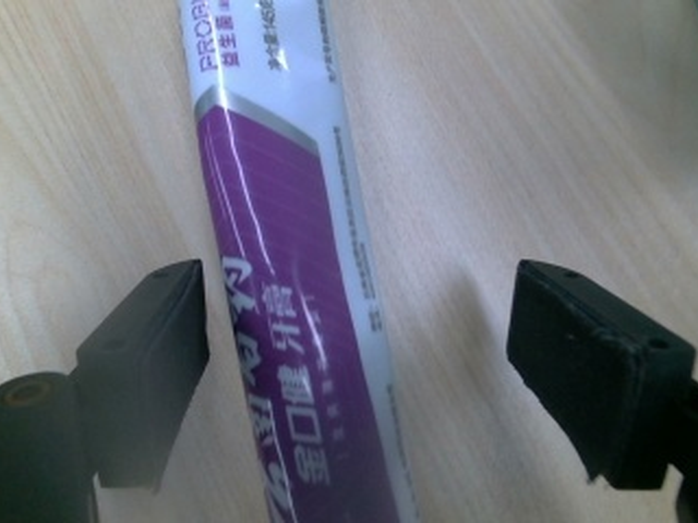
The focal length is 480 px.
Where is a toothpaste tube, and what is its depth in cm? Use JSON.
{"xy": [260, 51], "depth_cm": 9.8}
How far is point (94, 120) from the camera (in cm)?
12.5
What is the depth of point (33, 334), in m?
0.119
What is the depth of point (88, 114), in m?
0.125
